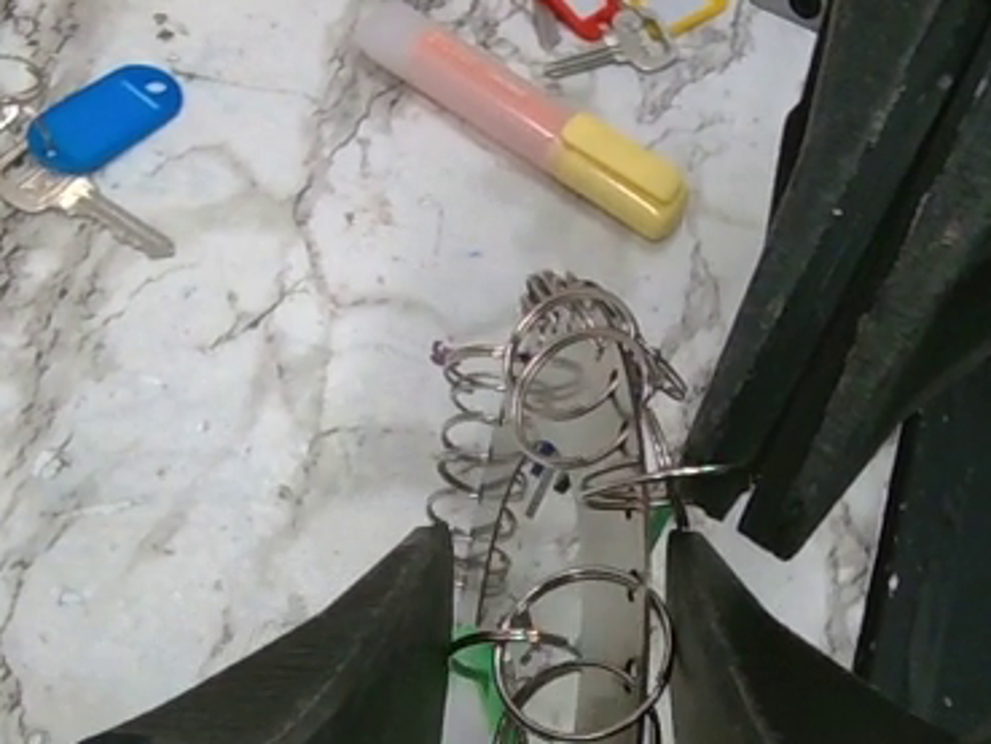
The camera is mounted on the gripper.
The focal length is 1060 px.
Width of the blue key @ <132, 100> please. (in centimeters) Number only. 2.2
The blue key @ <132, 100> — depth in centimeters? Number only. 30.5
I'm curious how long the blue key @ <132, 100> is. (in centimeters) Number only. 4.7
